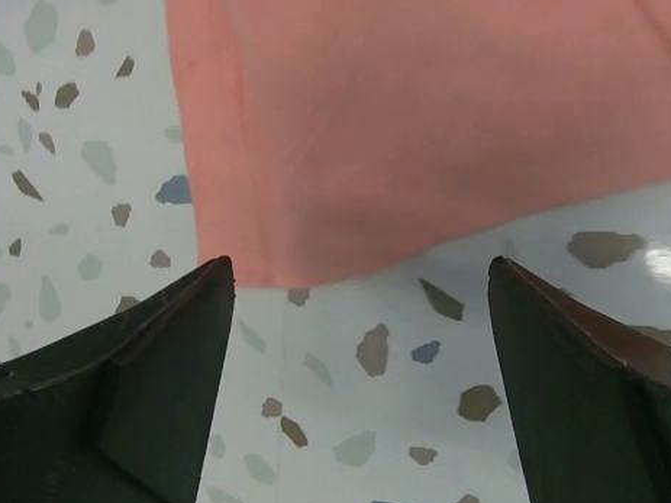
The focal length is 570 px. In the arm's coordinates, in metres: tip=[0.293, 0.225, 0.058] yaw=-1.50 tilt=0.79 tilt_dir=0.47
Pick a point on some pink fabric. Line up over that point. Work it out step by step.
Pink fabric: pixel (432, 45)
Where the gripper would land: (407, 241)
Offset right in the image ~ 0.008 m
Offset up in the image ~ 0.062 m
Image right, in the arm's axes = (cos(yaw), sin(yaw)) = (cos(-1.50), sin(-1.50)) = (0.071, -0.997)
Image up, in the arm's axes = (-sin(yaw), cos(yaw)) = (0.997, 0.071)
Move = offset right * image right + offset up * image up = 0.008 * (0.071, -0.997) + 0.062 * (0.997, 0.071) = (0.062, -0.004) m
New position = tip + move = (0.293, 0.225) + (0.062, -0.004) = (0.355, 0.221) m
Distance to move = sqrt(0.062**2 + (-0.004)**2) = 0.062 m
Lined up already (within 0.02 m)? 0.062 >= 0.02, so no
